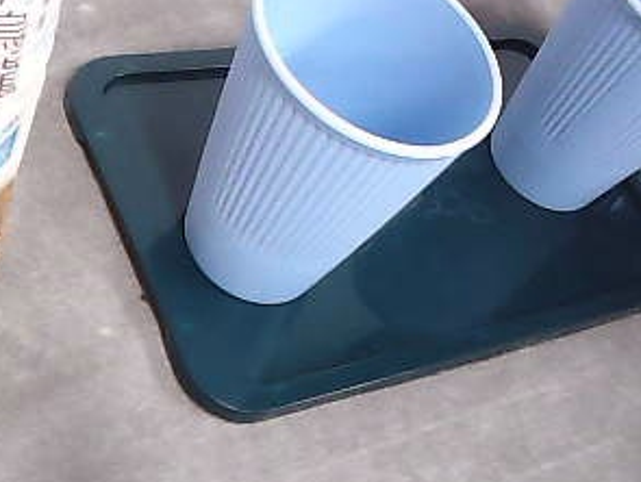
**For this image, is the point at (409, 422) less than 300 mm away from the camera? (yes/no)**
no

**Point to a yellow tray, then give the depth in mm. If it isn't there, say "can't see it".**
can't see it

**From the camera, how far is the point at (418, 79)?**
roughly 343 mm

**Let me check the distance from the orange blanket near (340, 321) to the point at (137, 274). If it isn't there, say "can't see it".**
can't see it

